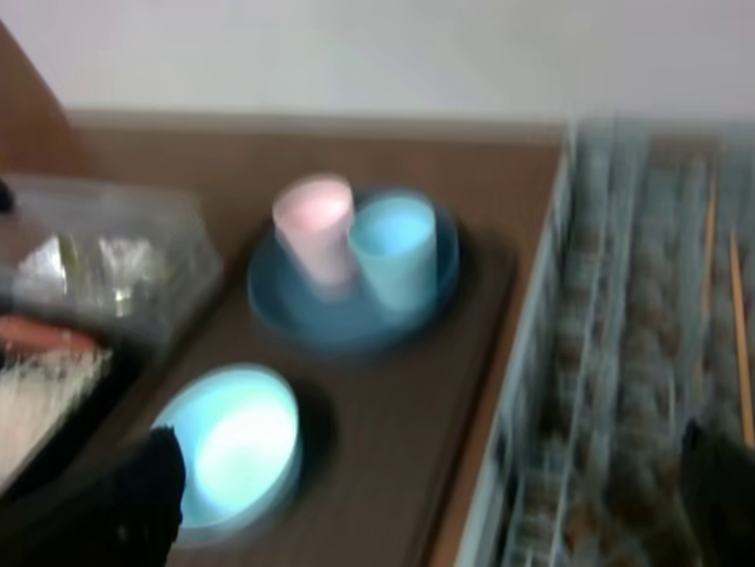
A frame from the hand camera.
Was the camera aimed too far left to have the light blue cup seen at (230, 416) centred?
no
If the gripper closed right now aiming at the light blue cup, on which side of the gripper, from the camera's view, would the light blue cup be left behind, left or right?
left
